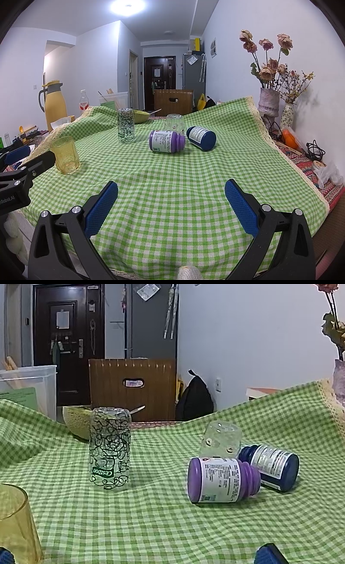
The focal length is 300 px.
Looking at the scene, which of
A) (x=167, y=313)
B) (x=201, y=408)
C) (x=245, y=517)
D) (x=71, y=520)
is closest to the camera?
(x=71, y=520)

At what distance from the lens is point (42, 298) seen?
428.4 centimetres

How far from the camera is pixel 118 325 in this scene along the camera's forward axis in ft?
15.58

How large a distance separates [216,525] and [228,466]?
85mm

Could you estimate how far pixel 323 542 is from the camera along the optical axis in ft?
1.05

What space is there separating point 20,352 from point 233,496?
13.865 ft

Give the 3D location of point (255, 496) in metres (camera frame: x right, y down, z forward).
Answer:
(0.129, 0.107, 0.437)

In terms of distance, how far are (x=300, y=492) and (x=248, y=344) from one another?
1.42 metres

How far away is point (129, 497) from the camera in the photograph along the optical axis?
41.4 cm

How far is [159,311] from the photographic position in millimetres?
3127

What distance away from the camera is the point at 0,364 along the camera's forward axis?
295.8 centimetres

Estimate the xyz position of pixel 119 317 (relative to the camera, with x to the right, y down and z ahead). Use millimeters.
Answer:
(-826, -1804, 4716)

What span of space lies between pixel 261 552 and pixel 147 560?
208 mm

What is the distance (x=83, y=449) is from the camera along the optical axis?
593mm

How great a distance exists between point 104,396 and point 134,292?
2.19 m

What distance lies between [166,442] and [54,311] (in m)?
4.60

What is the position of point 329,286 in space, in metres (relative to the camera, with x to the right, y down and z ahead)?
(0.415, -0.367, 0.639)

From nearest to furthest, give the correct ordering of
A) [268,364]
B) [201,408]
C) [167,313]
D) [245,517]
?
[245,517] < [268,364] < [201,408] < [167,313]

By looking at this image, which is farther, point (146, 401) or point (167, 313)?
point (167, 313)

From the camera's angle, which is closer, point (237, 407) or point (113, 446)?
point (113, 446)

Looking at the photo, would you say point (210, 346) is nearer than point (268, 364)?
No

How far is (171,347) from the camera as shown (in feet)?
10.76

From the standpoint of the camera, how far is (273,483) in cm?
45.1
